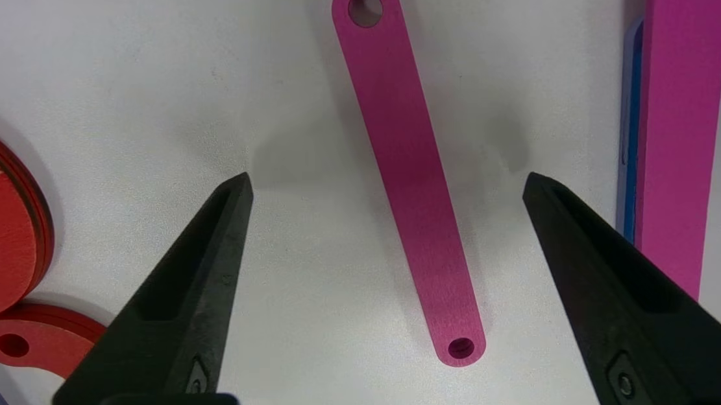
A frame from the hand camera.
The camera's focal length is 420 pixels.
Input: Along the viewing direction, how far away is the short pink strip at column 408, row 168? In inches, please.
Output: 4.9 in
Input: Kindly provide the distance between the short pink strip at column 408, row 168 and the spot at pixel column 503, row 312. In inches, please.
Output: 2.6 in
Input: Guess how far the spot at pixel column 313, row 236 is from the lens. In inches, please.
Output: 5.4 in
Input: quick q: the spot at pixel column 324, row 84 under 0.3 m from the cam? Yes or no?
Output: yes
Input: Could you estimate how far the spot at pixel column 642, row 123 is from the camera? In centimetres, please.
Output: 11.8 cm
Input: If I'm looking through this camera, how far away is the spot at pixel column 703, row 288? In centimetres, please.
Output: 14.9 cm
